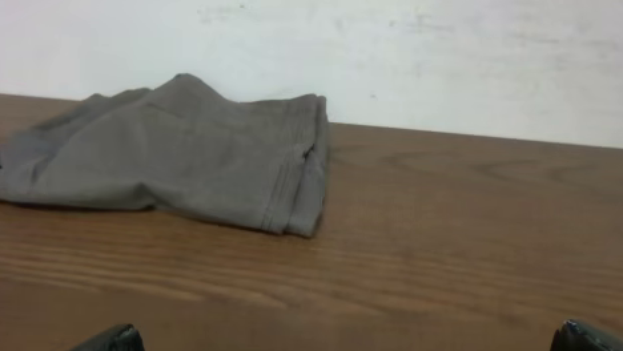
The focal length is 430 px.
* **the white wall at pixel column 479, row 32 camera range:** 0.52 metres
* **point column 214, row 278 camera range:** 0.34 metres
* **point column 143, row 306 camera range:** 0.32 metres
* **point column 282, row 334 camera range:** 0.30 metres
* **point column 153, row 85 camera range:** 0.61 metres
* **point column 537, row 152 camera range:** 0.56 metres
